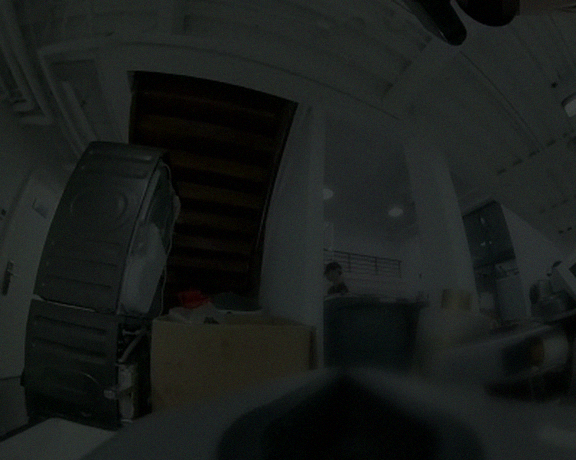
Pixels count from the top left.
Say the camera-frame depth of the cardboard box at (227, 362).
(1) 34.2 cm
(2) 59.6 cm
(2) 59.6 cm

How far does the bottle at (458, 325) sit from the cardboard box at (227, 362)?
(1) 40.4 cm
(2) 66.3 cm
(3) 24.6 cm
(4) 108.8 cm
(2) 66.3 cm

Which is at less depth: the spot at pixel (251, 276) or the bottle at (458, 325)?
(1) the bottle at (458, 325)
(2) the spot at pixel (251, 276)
(1) the bottle at (458, 325)

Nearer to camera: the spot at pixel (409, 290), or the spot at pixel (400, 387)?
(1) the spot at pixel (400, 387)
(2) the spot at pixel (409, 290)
(1) the spot at pixel (400, 387)

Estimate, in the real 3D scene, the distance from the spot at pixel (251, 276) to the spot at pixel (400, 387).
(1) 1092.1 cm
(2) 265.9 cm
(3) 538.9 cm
(2) 265.9 cm

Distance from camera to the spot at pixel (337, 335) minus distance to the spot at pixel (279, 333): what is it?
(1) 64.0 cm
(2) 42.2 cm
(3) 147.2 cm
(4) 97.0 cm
(2) 42.2 cm

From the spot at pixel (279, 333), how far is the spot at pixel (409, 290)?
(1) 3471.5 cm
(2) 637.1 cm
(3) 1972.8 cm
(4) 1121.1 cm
(2) 637.1 cm

